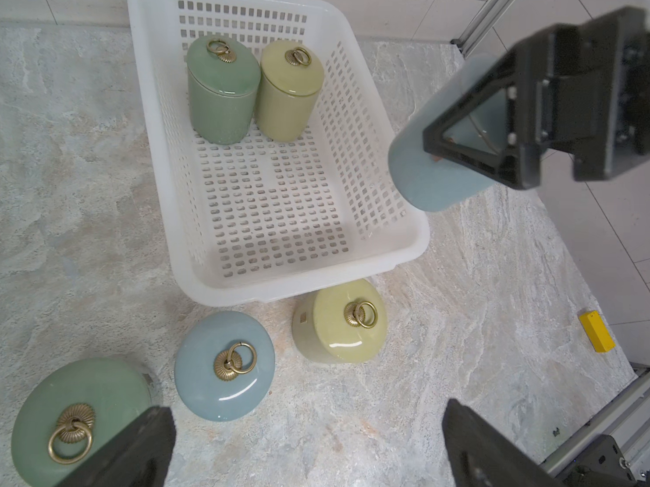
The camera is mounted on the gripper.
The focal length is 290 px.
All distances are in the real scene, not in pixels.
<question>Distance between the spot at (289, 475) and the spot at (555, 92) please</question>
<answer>~358 mm</answer>
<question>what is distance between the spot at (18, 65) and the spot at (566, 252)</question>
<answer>~871 mm</answer>
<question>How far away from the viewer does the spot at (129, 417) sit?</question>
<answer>~194 mm</answer>
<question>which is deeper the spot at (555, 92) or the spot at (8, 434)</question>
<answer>The spot at (8, 434)</answer>
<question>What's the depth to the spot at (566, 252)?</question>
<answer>~575 mm</answer>
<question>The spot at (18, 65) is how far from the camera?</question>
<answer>~326 mm</answer>
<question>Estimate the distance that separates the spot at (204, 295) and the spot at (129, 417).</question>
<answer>~89 mm</answer>
